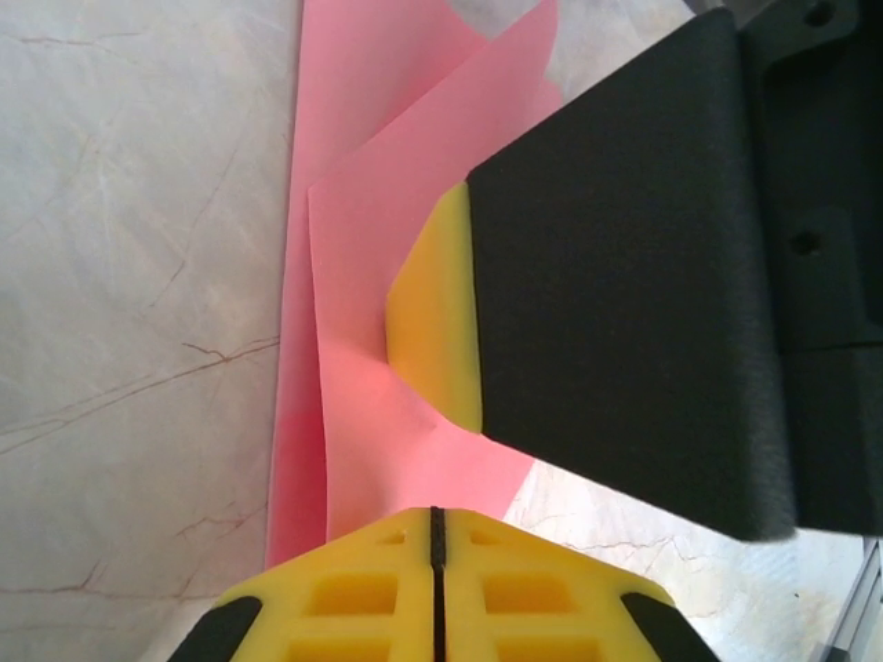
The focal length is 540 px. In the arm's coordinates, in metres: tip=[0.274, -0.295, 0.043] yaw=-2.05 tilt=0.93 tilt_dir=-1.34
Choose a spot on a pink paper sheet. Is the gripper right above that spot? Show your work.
Pink paper sheet: at (375, 55)
Where the gripper would land: (348, 513)
Error right in the image ~ 0.004 m
Error up in the image ~ 0.100 m
Image right, in the arm's axes = (cos(yaw), sin(yaw)) = (cos(-2.05), sin(-2.05)) = (-0.461, -0.887)
Image up, in the arm's axes = (-sin(yaw), cos(yaw)) = (0.887, -0.461)
Move = error right * image right + error up * image up = 0.004 * (-0.461, -0.887) + 0.100 * (0.887, -0.461) = (0.087, -0.050) m
Target = tip + move = (0.274, -0.295) + (0.087, -0.050) = (0.361, -0.345) m
Length of the move = sqrt(0.087**2 + (-0.050)**2) = 0.100 m
Lined up (within 0.02 m)? 0.100 >= 0.02, so no
